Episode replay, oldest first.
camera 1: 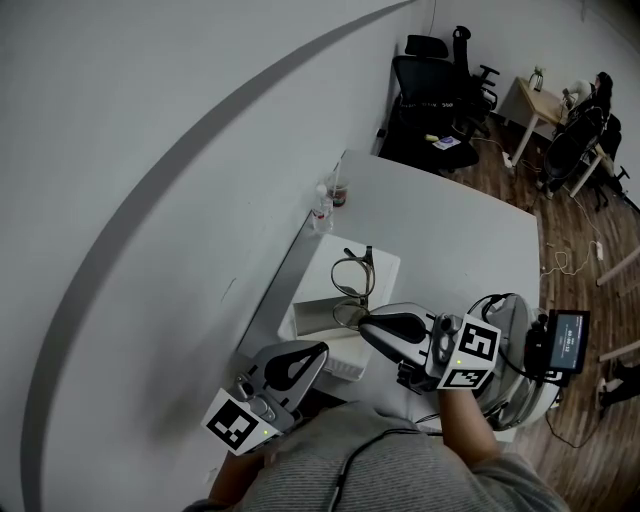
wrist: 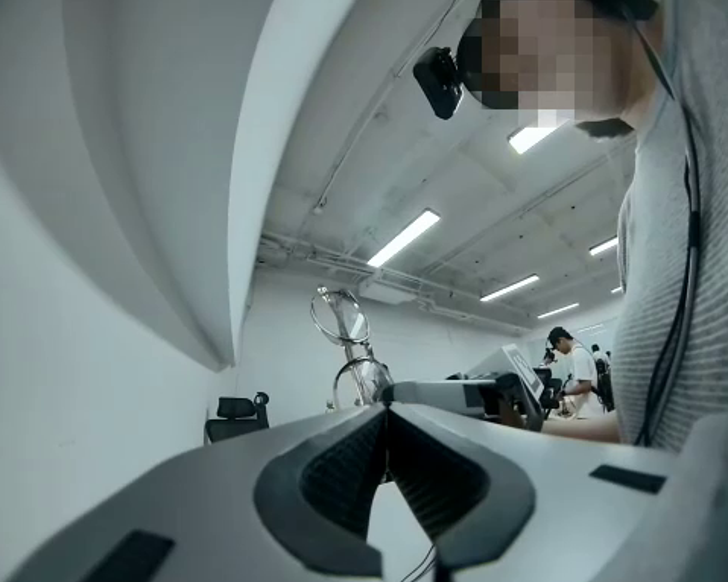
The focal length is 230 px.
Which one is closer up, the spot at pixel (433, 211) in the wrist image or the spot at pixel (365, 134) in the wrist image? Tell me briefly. Looks like the spot at pixel (365, 134) in the wrist image.
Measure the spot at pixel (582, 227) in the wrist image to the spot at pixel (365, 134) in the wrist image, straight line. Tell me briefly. The distance is about 3.58m.
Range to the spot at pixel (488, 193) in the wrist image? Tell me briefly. 2.43m from the camera.
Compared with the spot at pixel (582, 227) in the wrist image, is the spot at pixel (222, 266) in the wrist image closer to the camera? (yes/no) Yes.
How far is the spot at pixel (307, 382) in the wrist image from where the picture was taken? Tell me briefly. I'd estimate 3.10m.
